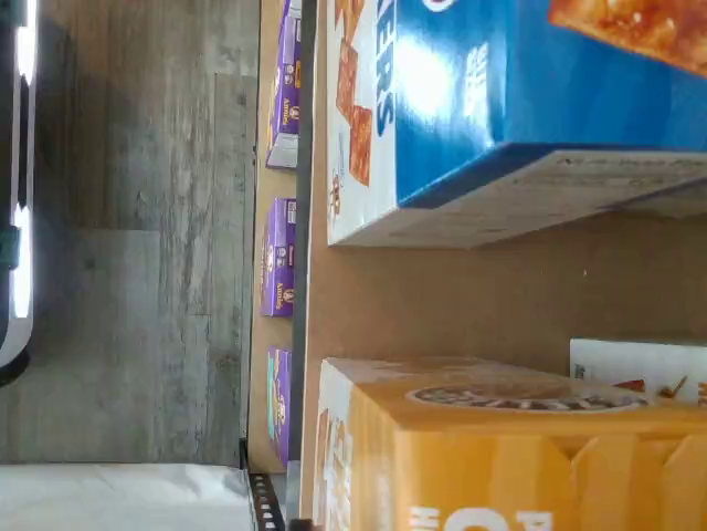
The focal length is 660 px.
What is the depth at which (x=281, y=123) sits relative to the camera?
0.78 metres

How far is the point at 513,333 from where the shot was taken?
1.121ft

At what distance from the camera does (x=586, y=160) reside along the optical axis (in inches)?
5.22

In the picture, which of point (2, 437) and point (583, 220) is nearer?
point (583, 220)

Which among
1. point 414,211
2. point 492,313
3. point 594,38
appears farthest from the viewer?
point 492,313

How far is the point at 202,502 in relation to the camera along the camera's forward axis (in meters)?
0.91

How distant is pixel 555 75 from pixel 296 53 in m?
0.71

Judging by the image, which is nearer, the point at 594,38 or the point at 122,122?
the point at 594,38

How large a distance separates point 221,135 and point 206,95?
65 mm

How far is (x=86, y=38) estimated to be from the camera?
1001 millimetres

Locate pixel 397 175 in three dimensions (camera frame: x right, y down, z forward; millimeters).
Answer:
(10, -30, 194)

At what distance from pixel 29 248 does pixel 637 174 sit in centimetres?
72.8

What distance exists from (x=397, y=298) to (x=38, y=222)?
0.81 metres

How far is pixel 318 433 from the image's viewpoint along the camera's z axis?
1.011 ft

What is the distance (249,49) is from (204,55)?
0.227 ft

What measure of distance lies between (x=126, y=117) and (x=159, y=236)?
0.603ft

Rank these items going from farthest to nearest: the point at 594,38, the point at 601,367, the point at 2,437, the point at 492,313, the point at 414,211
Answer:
1. the point at 2,437
2. the point at 492,313
3. the point at 601,367
4. the point at 414,211
5. the point at 594,38

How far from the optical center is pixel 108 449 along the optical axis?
0.97 meters

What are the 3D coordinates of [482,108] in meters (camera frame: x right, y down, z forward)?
(0.023, -0.033, 0.131)

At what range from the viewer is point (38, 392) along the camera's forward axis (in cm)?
95.7

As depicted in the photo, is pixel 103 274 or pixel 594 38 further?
pixel 103 274

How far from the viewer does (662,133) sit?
0.12 meters

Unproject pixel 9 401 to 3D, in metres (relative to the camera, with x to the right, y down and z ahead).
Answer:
(-0.500, 0.174, 0.948)
